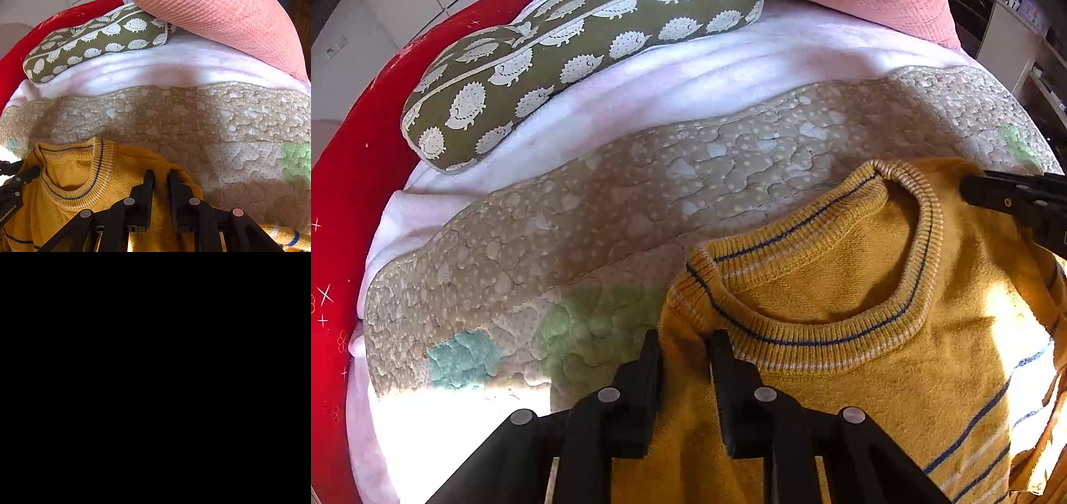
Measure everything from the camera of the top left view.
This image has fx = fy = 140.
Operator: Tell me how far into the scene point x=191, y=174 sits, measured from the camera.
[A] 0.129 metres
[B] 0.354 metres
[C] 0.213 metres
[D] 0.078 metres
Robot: [A] 0.129 metres
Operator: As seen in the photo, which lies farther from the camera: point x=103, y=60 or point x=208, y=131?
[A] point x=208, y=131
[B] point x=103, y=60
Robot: [B] point x=103, y=60
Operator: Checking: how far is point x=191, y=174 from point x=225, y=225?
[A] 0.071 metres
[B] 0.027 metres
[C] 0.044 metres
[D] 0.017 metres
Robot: [A] 0.071 metres
